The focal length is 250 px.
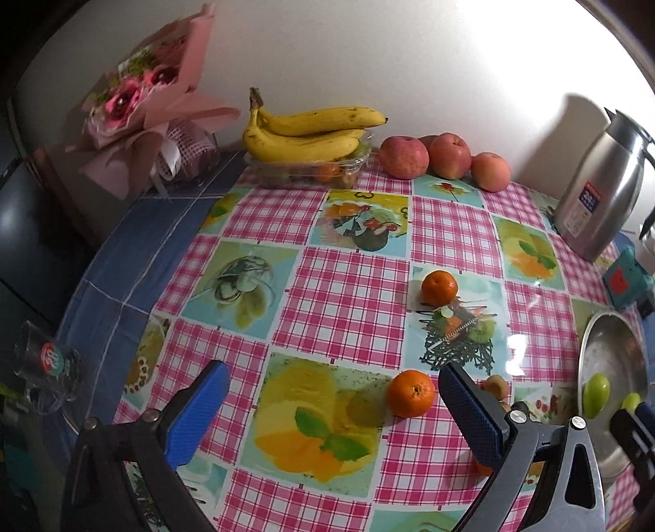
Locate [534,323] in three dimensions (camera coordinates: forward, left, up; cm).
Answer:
(22.3, -23.8, -4.1)

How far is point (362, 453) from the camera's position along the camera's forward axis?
0.584ft

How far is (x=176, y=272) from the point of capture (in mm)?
292

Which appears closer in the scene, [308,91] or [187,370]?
[187,370]

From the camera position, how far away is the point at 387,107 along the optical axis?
33.7 centimetres

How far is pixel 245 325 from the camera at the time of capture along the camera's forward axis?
24.7cm

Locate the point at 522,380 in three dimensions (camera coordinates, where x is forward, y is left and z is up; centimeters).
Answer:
(19.3, -19.7, -9.6)

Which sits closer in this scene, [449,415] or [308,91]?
[449,415]

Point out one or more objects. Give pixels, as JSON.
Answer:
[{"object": "pink bouquet", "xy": [143, 94]}, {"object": "glass", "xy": [49, 364]}]

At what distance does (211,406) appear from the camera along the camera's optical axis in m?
0.085

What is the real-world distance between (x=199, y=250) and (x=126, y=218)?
277 mm

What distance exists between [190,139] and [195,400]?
393mm

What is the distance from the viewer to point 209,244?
0.312m

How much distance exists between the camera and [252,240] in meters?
0.307

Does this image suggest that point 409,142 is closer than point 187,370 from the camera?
No

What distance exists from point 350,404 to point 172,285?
259 millimetres

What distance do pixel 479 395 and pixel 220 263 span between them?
0.986 ft

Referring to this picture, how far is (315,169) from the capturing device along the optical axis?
33.3cm
